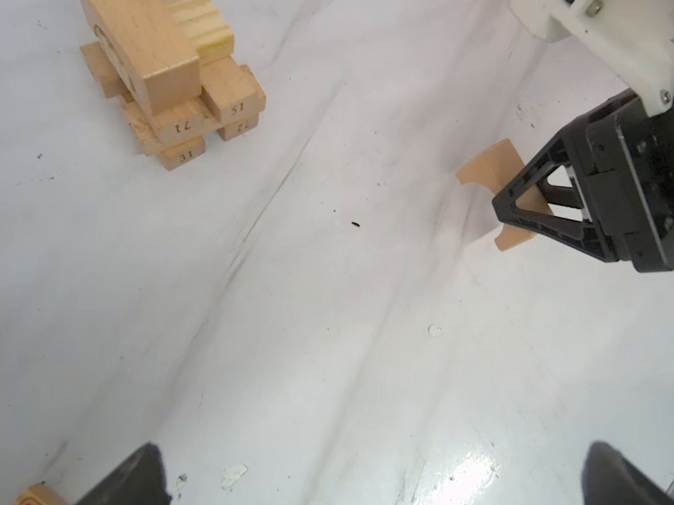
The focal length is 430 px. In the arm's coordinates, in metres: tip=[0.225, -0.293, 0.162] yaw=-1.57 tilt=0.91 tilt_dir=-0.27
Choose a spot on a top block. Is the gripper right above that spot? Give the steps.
Top block: pixel (151, 53)
Where the gripper would land: (277, 441)
Gap right in the picture ≈ -0.081 m
Gap up in the picture ≈ 0.157 m
Picture right, in the arm's axes = (cos(yaw), sin(yaw)) = (cos(-1.57), sin(-1.57)) = (0.001, -1.000)
Picture up, in the arm's axes = (-sin(yaw), cos(yaw)) = (1.000, 0.001)
Move = gap right · picture right + gap up · picture up = -0.081 · (0.001, -1.000) + 0.157 · (1.000, 0.001) = (0.157, 0.081) m
Target = tip + move = (0.225, -0.293) + (0.157, 0.081) = (0.382, -0.212) m
Distance to move = √(0.157² + 0.081²) = 0.177 m
Lined up (within 0.02 m)? 0.177 ≥ 0.02, so no
